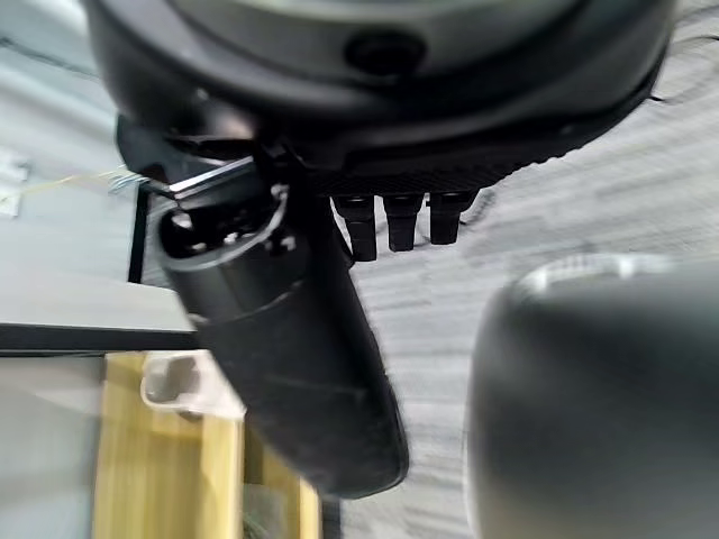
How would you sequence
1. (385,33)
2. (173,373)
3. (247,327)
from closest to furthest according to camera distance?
(385,33), (247,327), (173,373)

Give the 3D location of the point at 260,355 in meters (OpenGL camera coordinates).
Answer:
(-0.019, -0.015, -0.067)

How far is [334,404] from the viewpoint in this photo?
77mm

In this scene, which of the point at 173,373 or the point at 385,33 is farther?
the point at 173,373

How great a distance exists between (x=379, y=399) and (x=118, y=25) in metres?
0.08

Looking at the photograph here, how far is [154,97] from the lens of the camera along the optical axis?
0.05m

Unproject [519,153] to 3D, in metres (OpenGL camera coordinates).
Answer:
(0.030, 0.024, -0.063)

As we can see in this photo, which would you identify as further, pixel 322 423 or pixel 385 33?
pixel 322 423

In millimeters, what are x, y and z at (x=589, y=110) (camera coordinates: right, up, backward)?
(39, 28, -56)

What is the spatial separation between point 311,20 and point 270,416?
0.232 feet

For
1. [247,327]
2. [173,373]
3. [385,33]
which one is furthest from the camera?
[173,373]

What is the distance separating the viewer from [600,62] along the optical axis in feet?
0.16

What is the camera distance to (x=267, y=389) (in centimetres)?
7.1

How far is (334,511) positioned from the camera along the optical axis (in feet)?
2.42

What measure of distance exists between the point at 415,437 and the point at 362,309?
67.6cm

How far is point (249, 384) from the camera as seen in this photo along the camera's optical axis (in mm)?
70

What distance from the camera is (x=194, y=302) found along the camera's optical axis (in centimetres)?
6.0

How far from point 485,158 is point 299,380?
5.8cm

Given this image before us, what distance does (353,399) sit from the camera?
0.08 m

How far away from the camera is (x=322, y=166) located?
0.06 meters
